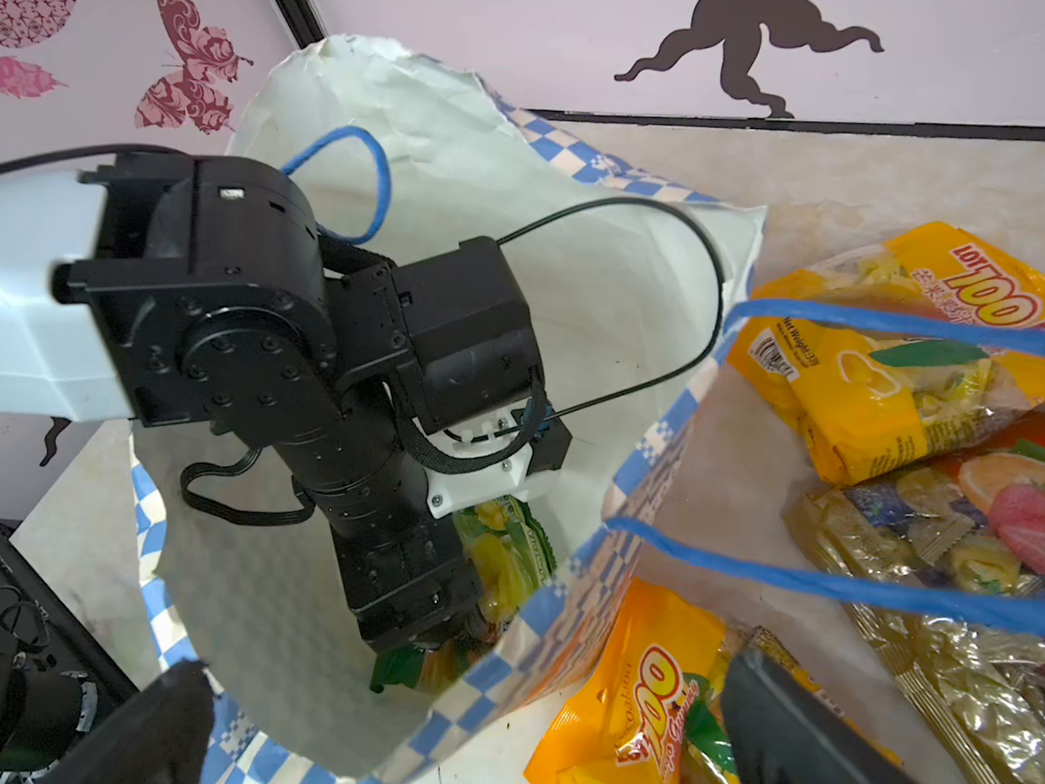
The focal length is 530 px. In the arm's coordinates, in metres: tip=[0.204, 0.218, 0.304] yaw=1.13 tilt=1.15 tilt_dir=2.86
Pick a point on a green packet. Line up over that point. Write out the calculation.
Green packet: at (505, 542)
Spot straight below the gripper: (610, 766)
Gap right in the image ~ -0.050 m
Gap up in the image ~ 0.120 m
Image right, in the arm's axes = (cos(yaw), sin(yaw)) = (cos(1.13), sin(1.13)) = (0.427, 0.904)
Image up, in the arm's axes = (-sin(yaw), cos(yaw)) = (-0.904, 0.427)
Move = gap right * image right + gap up * image up = -0.050 * (0.427, 0.904) + 0.120 * (-0.904, 0.427) = (-0.130, 0.006) m
New position = tip + move = (0.204, 0.218) + (-0.130, 0.006) = (0.074, 0.224) m
Length of the move = sqrt((-0.130)**2 + 0.006**2) = 0.130 m
Lined up already (within 0.02 m)? 0.130 >= 0.02, so no
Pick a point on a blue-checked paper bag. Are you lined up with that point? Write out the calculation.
Blue-checked paper bag: at (452, 153)
Spot straight below the gripper: (610, 766)
Gap right in the image ~ -0.022 m
Gap up in the image ~ 0.257 m
Image right, in the arm's axes = (cos(yaw), sin(yaw)) = (cos(1.13), sin(1.13)) = (0.427, 0.904)
Image up, in the arm's axes = (-sin(yaw), cos(yaw)) = (-0.904, 0.427)
Move = gap right * image right + gap up * image up = -0.022 * (0.427, 0.904) + 0.257 * (-0.904, 0.427) = (-0.242, 0.090) m
New position = tip + move = (0.204, 0.218) + (-0.242, 0.090) = (-0.038, 0.308) m
Length of the move = sqrt((-0.242)**2 + 0.090**2) = 0.258 m
Lined up (within 0.02 m)? 0.258 >= 0.02, so no
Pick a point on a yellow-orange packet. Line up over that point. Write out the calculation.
Yellow-orange packet: at (885, 400)
Spot straight below the gripper: (610, 766)
Gap right in the image ~ 0.183 m
Gap up in the image ~ 0.154 m
Image right, in the arm's axes = (cos(yaw), sin(yaw)) = (cos(1.13), sin(1.13)) = (0.427, 0.904)
Image up, in the arm's axes = (-sin(yaw), cos(yaw)) = (-0.904, 0.427)
Move = gap right * image right + gap up * image up = 0.183 * (0.427, 0.904) + 0.154 * (-0.904, 0.427) = (-0.061, 0.231) m
New position = tip + move = (0.204, 0.218) + (-0.061, 0.231) = (0.143, 0.449) m
Length of the move = sqrt((-0.061)**2 + 0.231**2) = 0.239 m
Lined up already (within 0.02 m)? 0.239 >= 0.02, so no
